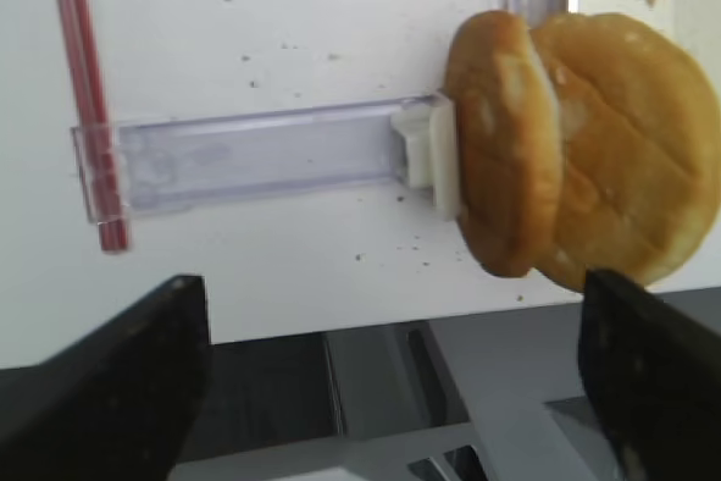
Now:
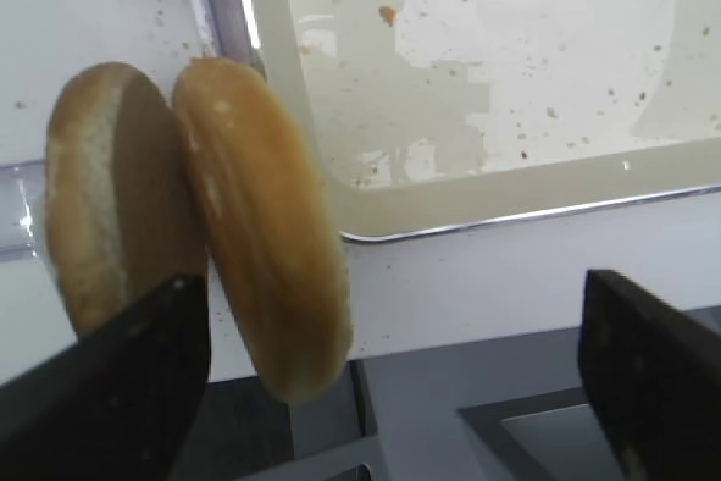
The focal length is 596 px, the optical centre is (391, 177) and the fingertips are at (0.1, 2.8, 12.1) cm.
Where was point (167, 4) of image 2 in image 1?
out of view
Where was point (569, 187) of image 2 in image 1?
out of view
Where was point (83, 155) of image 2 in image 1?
[535, 67]
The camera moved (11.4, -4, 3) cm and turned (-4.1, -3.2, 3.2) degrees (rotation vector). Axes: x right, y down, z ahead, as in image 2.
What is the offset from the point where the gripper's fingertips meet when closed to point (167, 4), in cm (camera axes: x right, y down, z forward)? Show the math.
Same point in image 1: out of view, so can't triangulate
Depth by eye ~ 20.0 cm
Right of the camera = (x - centre x) * depth / focal length = (167 - 391) * 20.0 / 596 = -7.5 cm
Down from the camera = (y - centre y) * depth / focal length = (4 - 177) * 20.0 / 596 = -5.8 cm
Offset = (right, down, depth) - fingertips = (-7.5, -5.8, 20.0) - (0.1, 2.8, 12.1) = (-7.6, -8.6, 7.9) cm
Between the fingers? no
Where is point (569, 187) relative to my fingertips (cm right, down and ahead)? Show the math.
Same point in image 1: out of view, so can't triangulate
Depth by eye ~ 20.8 cm
Right of the camera = (x - centre x) * depth / focal length = (569 - 391) * 20.8 / 596 = 6.2 cm
Down from the camera = (y - centre y) * depth / focal length = (187 - 177) * 20.8 / 596 = 0.3 cm
Offset = (right, down, depth) - fingertips = (6.2, 0.3, 20.8) - (0.1, 2.8, 12.1) = (6.1, -2.5, 8.7) cm
Between the fingers? no
